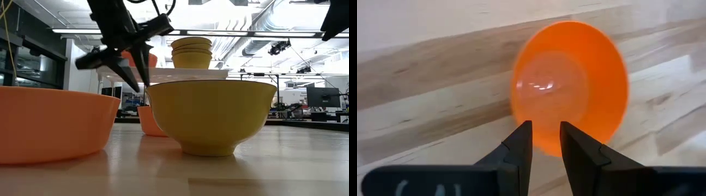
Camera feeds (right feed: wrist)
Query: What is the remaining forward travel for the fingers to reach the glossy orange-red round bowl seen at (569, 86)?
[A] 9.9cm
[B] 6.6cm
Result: [A]
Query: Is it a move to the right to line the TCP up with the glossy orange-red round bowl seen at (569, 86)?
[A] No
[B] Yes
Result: [B]
